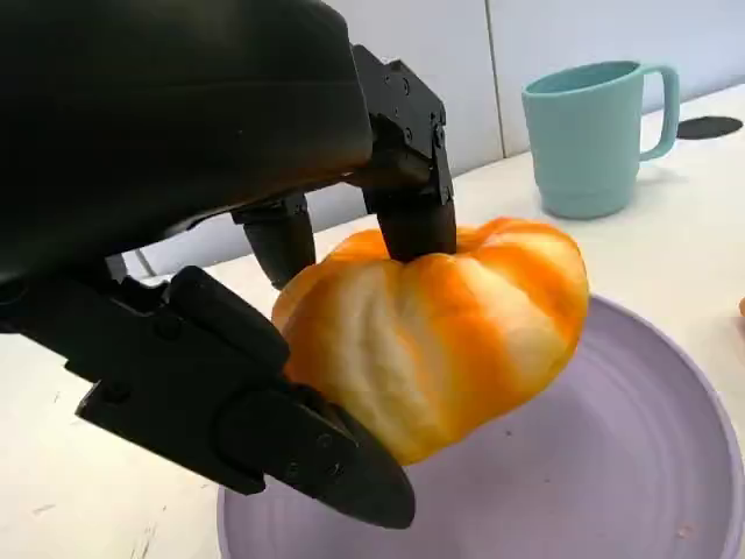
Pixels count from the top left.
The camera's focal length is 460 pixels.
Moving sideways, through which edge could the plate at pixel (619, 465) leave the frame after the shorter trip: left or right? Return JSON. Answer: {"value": "right"}
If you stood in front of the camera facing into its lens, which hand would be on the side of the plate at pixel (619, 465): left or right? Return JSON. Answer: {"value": "left"}
